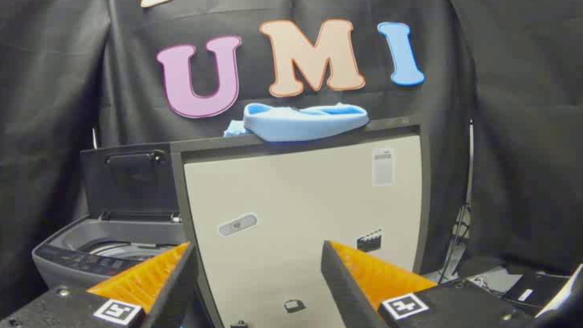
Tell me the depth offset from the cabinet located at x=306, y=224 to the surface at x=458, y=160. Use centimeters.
56.5 cm.

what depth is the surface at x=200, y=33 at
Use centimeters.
73.6 cm.

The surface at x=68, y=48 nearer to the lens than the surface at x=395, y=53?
Yep.

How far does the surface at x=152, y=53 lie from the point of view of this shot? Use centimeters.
74.0 cm.

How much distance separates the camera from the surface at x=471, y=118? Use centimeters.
91.0 cm.

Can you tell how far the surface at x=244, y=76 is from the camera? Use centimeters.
77.0 cm.

